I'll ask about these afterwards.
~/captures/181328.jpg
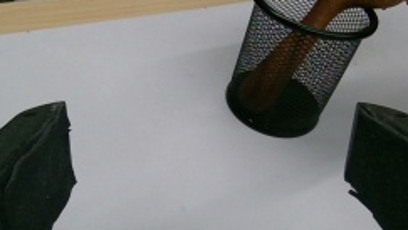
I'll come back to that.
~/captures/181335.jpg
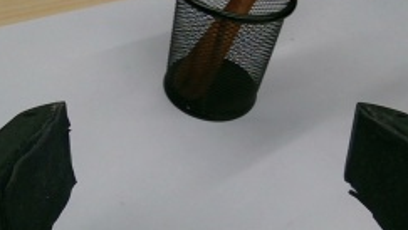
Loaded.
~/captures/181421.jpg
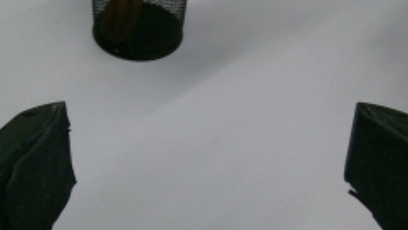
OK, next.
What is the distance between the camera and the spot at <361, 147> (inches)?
3.8 inches
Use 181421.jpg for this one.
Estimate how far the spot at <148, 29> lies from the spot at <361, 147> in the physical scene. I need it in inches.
9.0 inches
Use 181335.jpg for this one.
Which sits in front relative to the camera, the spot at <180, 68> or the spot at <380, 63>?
the spot at <180, 68>
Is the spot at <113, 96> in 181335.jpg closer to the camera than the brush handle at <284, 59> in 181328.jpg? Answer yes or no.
no
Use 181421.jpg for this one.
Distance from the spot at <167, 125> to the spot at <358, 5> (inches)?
11.7 inches
